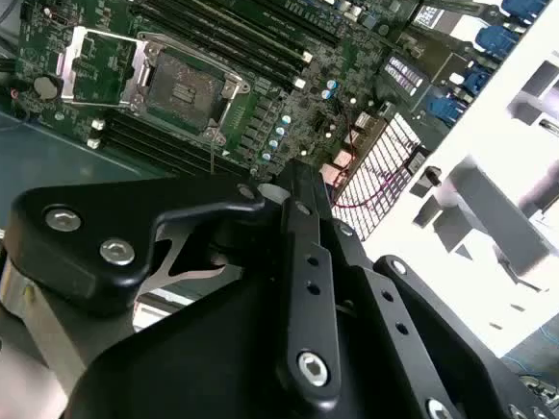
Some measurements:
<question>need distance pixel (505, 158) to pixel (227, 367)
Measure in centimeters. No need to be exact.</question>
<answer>40 centimeters.</answer>
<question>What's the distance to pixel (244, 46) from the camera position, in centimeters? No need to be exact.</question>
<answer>32 centimeters.</answer>
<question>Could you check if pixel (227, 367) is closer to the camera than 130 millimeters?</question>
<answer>Yes.</answer>
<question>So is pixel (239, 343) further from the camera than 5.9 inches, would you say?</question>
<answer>No.</answer>
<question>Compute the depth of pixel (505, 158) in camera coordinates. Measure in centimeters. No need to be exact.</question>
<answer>38 centimeters.</answer>
